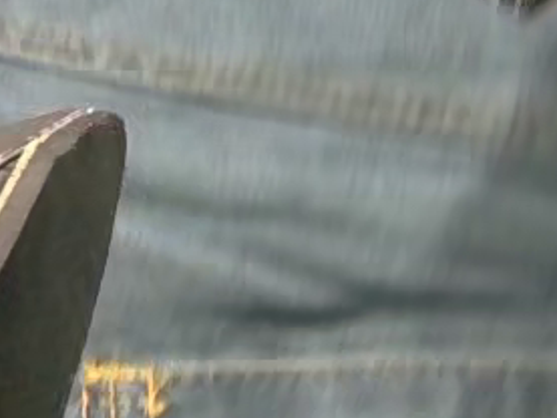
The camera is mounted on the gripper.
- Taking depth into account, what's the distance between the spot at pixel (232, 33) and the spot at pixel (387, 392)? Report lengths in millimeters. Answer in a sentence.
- The real-world distance between the spot at pixel (232, 33) and the spot at pixel (387, 392) is approximately 104 millimeters.
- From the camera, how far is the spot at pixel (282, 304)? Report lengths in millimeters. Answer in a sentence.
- The depth of the spot at pixel (282, 304) is 176 millimeters.
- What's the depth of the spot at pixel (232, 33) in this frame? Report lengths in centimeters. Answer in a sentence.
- Relative to the camera, the spot at pixel (232, 33) sits at a depth of 21.5 centimeters.
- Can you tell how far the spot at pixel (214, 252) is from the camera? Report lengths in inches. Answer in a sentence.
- Relative to the camera, the spot at pixel (214, 252) sits at a depth of 7.2 inches.
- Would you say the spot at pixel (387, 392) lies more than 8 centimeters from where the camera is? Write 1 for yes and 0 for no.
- 1
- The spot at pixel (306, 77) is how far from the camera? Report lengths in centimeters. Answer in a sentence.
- The spot at pixel (306, 77) sits 20.7 centimeters from the camera.
